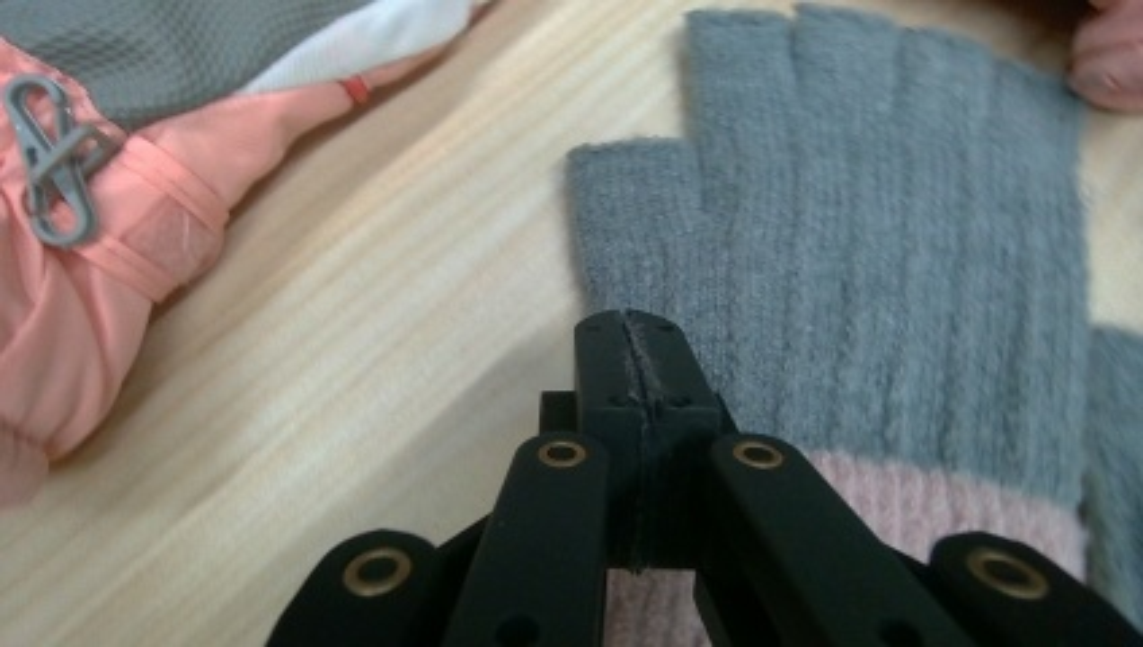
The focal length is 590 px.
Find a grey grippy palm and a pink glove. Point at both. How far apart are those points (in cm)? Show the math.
Grey grippy palm: pixel (847, 235), depth: about 13.2 cm
Pink glove: pixel (1109, 36), depth: about 12.2 cm
Difference across the image: about 6.4 cm
Depth difference = 13.2 - 12.2 = 1.0 cm
Distance = sqrt(difference across the image^2 + depth difference^2) = sqrt(6.4^2 + 1.0^2) = 6.5 cm
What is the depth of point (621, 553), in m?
0.078
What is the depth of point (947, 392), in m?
0.122
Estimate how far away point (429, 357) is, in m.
0.123
